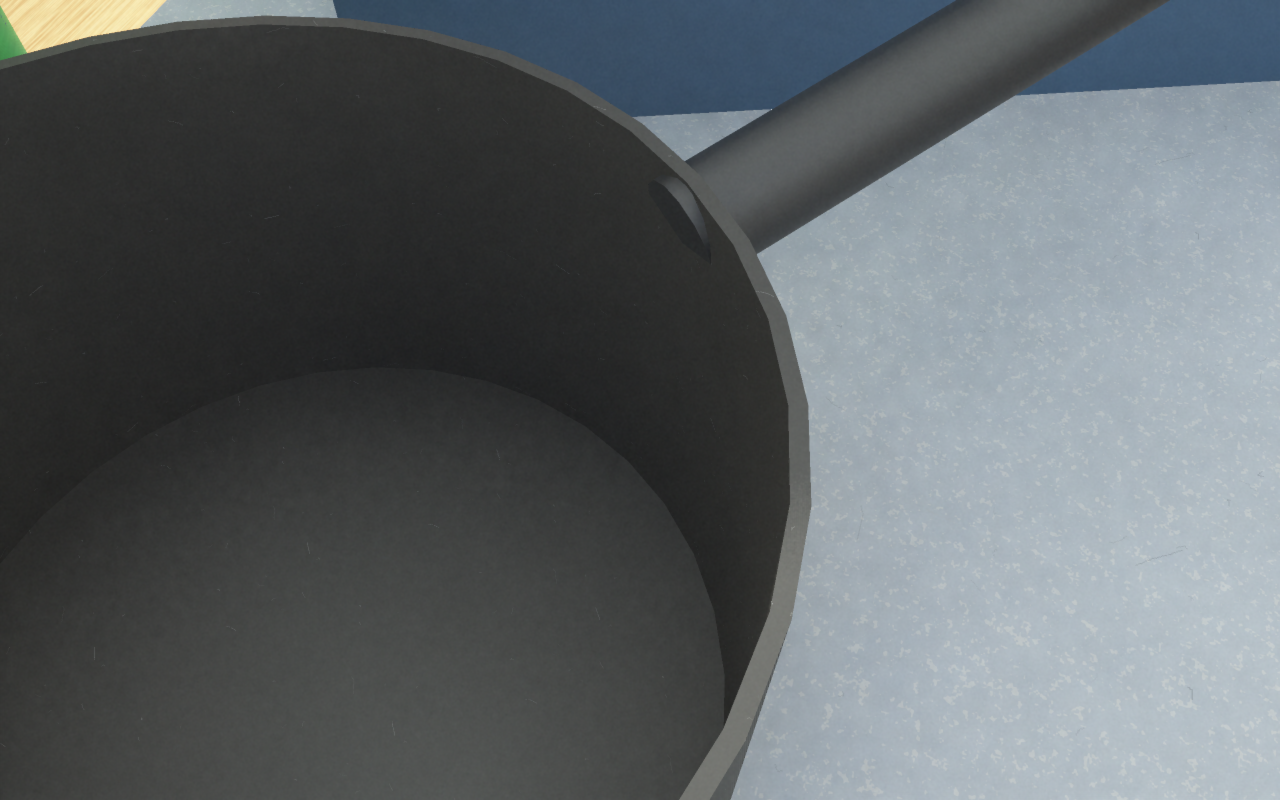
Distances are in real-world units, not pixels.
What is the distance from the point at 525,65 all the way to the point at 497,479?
115 millimetres

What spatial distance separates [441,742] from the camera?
0.24 m

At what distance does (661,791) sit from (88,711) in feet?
0.44

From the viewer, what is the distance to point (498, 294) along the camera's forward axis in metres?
0.27

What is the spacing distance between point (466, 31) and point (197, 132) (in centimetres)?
12.9

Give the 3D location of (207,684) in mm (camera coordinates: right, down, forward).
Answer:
(-102, 67, 247)

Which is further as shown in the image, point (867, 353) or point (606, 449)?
point (867, 353)

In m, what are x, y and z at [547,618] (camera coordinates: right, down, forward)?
(-0.023, 0.053, 0.257)

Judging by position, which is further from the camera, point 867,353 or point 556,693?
point 867,353

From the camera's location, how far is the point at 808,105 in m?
0.19

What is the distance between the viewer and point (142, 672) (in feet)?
0.82

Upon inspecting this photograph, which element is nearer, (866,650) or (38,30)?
(866,650)

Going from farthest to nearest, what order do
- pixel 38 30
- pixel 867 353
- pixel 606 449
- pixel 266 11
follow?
pixel 38 30 > pixel 266 11 > pixel 867 353 > pixel 606 449

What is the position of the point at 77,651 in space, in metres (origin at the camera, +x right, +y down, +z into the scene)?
(-0.135, 0.060, 0.252)

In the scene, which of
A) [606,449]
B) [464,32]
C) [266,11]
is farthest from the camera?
[266,11]

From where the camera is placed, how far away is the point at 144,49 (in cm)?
21.3

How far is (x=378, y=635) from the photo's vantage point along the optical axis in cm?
25.4

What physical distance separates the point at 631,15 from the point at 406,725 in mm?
226

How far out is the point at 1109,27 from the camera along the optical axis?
0.20 m

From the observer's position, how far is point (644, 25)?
13.41 inches

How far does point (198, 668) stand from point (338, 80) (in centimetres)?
14.1

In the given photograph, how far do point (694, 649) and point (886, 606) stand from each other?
50mm

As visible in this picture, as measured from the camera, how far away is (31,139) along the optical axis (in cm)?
21.8
